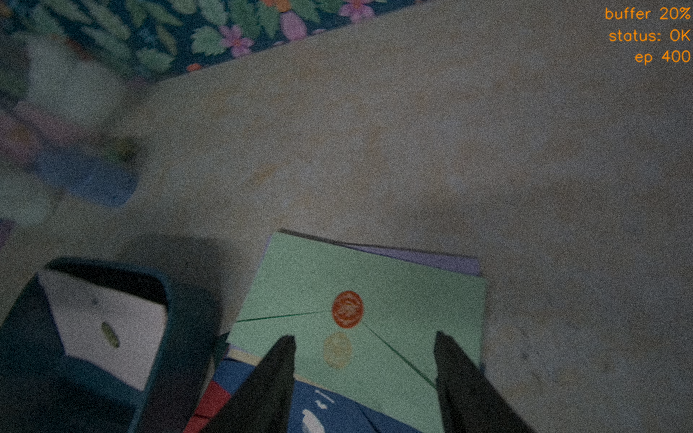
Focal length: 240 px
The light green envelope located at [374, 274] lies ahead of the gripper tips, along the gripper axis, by 0.120 m.
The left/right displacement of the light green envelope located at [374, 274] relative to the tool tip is 0.017 m to the right.
